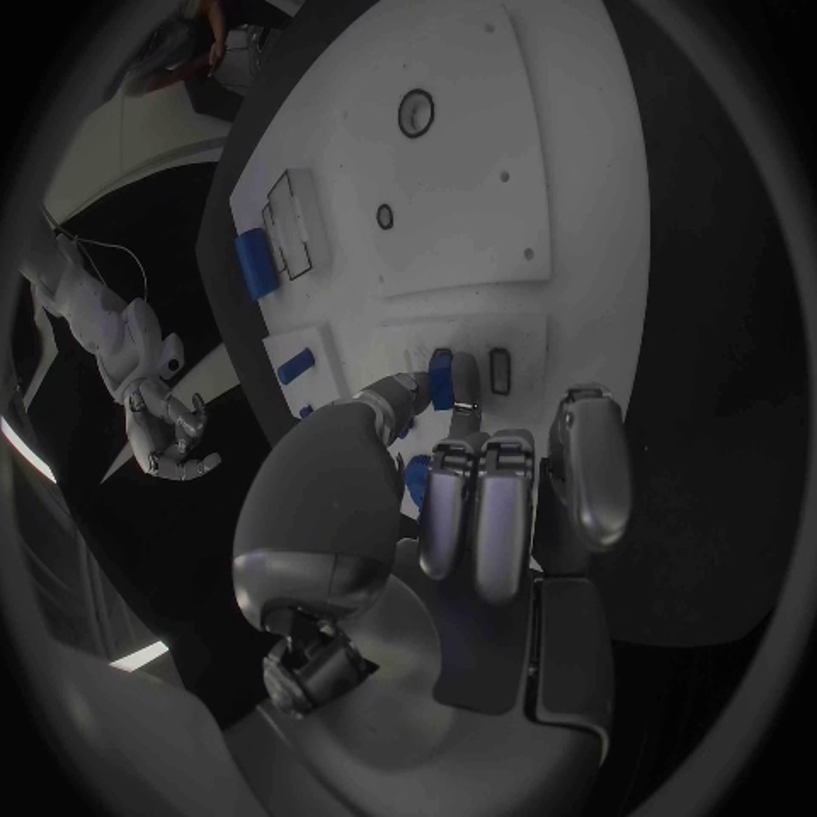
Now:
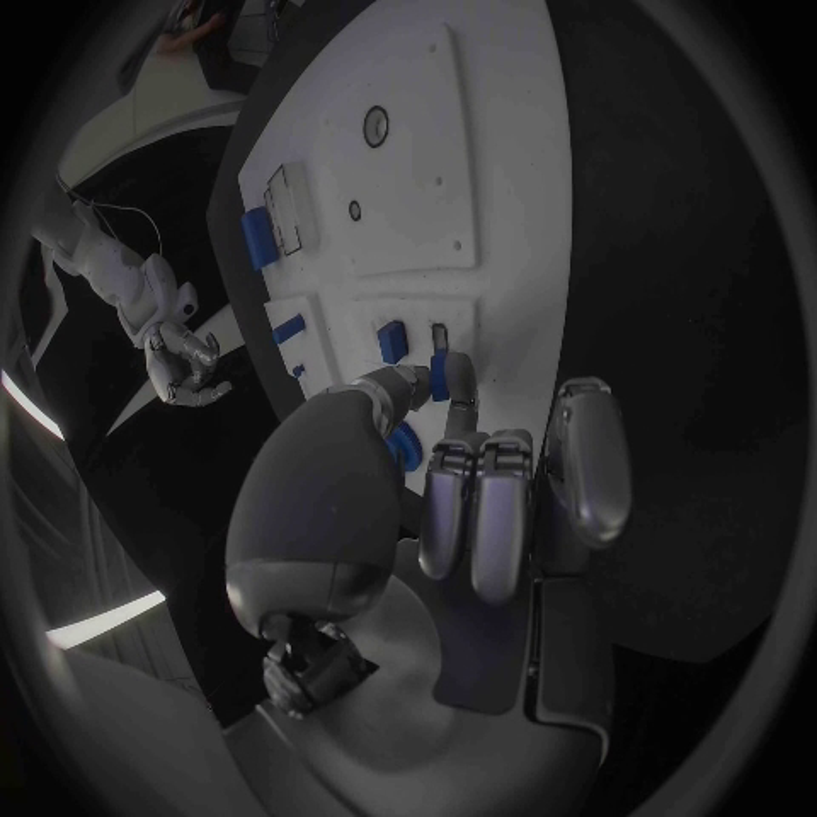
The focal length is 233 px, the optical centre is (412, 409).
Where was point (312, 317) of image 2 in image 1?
[323, 351]
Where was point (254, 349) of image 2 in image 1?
[252, 392]
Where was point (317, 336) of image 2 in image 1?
[330, 372]
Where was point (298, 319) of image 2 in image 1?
[306, 354]
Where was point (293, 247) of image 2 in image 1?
[300, 269]
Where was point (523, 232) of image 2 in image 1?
[600, 238]
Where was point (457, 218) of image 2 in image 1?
[528, 220]
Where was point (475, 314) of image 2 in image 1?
[546, 334]
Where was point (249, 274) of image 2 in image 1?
[245, 306]
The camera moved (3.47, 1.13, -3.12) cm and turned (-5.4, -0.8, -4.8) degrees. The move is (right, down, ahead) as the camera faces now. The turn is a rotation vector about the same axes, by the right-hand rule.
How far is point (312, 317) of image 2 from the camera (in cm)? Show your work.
Same point in image 1: (323, 351)
Lens distortion: too large to triangulate
Depth by eye ≈ 23.7 cm
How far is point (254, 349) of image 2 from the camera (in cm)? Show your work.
Same point in image 1: (252, 392)
Lens distortion: too large to triangulate
Depth by eye ≈ 52.9 cm
